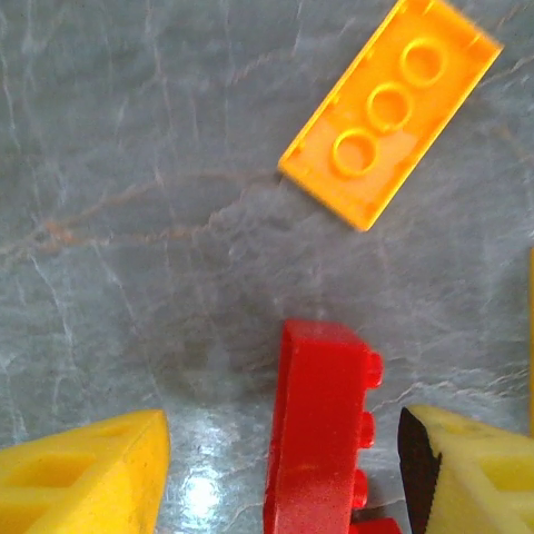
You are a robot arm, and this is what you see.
**Dragging the orange lego located at (425, 58) to the left in the image: toward the centre or away from the centre?**
toward the centre

**Which is nearer the left edge of the frame, the orange lego located at (425, 58) or the red lego located at (316, 484)?**
the red lego

